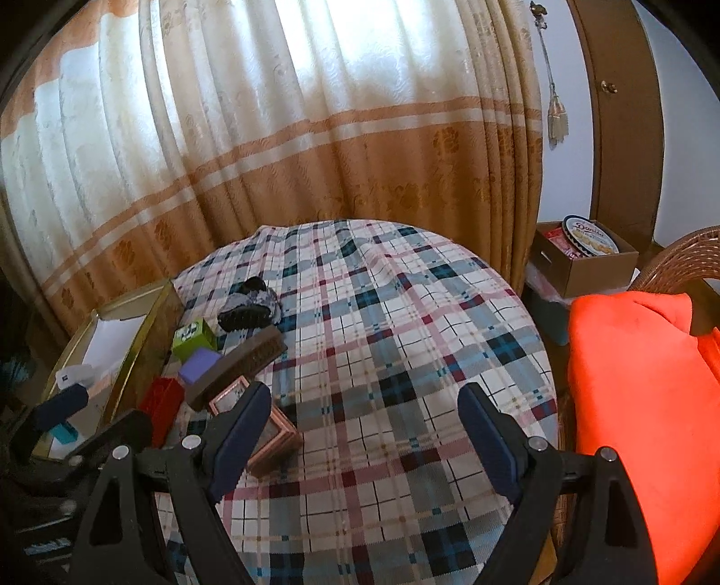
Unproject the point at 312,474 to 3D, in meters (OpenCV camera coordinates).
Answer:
(-0.029, 0.096, 0.140)

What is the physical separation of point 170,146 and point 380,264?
0.595 m

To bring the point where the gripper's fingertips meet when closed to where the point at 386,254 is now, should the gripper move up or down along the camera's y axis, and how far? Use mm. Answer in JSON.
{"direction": "up", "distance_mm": 99}

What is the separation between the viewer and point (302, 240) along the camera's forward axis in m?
0.401

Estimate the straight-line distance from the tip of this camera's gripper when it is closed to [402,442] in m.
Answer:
0.046

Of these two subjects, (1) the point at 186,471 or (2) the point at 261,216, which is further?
(2) the point at 261,216

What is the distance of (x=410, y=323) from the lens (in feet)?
0.719

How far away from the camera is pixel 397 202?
693mm

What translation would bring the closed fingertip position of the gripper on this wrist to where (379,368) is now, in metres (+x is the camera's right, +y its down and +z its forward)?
(0.010, 0.005, 0.065)

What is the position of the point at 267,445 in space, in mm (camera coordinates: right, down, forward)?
(-58, 82, 146)

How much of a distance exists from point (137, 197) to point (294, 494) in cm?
72.4

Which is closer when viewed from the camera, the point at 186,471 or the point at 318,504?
the point at 186,471

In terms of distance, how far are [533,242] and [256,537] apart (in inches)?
40.26

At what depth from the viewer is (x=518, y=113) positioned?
0.490 metres

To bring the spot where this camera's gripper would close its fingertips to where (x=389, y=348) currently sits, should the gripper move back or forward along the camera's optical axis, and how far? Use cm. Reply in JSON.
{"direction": "forward", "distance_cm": 7.6}

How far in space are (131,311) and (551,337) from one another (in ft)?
3.667

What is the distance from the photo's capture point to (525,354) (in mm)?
163

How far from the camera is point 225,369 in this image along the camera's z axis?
19.5cm

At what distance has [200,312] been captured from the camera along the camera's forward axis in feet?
1.044

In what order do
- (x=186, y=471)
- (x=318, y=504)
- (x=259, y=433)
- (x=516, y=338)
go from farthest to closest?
(x=516, y=338)
(x=318, y=504)
(x=259, y=433)
(x=186, y=471)

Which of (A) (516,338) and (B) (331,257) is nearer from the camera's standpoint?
(A) (516,338)

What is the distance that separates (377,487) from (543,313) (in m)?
0.886

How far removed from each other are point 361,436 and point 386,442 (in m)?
0.017

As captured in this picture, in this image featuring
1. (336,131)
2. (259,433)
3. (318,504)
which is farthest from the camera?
(336,131)

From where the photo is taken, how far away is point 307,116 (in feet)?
1.504

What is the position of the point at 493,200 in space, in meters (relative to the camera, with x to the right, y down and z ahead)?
(0.348, -0.292, 0.636)

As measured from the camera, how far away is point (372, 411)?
0.546 ft
